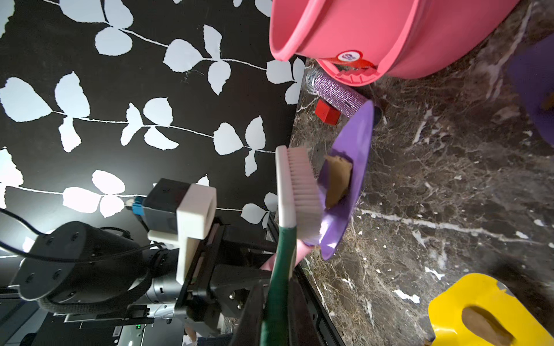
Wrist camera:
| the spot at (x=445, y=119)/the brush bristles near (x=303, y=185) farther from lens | the spot at (x=445, y=119) |
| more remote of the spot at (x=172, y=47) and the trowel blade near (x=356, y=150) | the spot at (x=172, y=47) |
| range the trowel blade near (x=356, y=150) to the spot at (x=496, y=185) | 14.4 centimetres |
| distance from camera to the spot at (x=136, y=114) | 56.0 centimetres |
